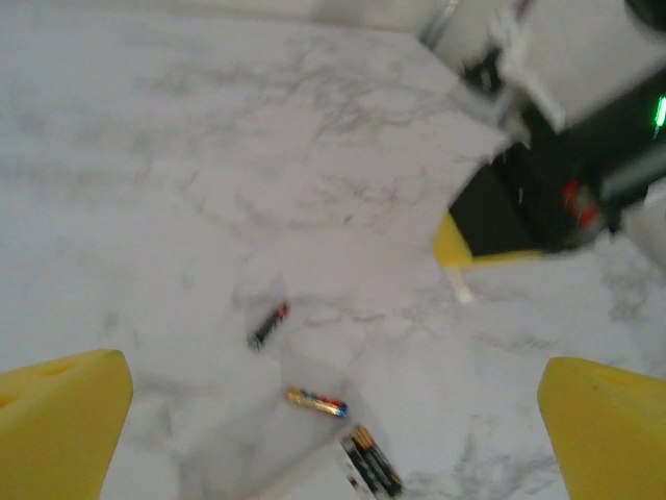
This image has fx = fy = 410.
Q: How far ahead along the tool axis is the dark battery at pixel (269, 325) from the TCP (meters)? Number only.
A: 0.16
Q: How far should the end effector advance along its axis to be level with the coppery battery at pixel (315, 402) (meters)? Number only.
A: 0.11
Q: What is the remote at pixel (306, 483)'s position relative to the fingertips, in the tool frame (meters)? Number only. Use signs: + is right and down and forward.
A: [-0.02, +0.15, +0.06]
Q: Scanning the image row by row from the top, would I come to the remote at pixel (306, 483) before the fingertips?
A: no
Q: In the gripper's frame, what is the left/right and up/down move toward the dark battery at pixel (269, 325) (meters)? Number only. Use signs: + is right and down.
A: [-0.05, +0.12]
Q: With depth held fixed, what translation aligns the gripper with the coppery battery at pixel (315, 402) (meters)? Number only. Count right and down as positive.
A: [-0.01, +0.15]
